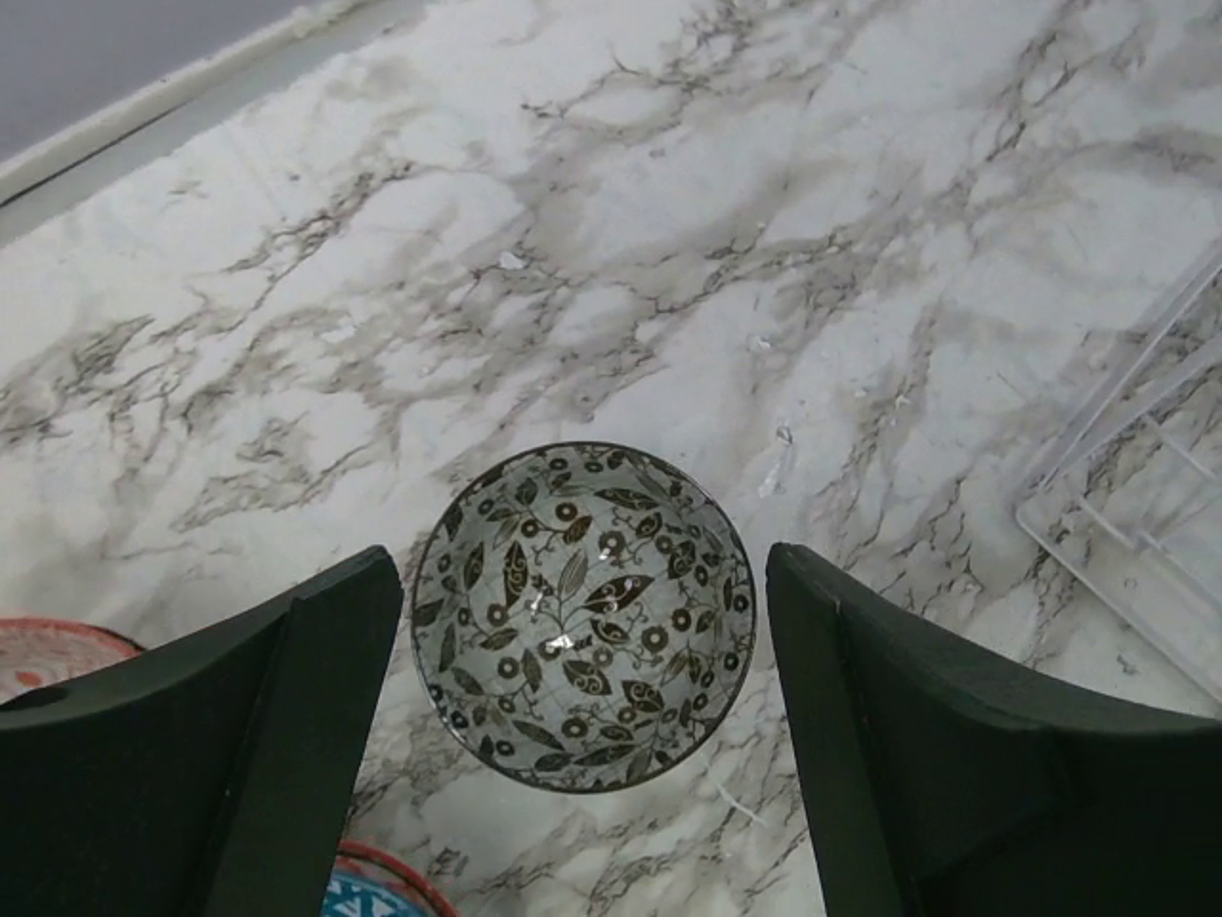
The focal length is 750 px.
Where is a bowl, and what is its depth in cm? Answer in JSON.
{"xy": [583, 593], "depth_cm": 30.2}
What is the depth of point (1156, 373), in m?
0.349
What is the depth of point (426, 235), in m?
0.356
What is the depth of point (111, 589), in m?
0.322
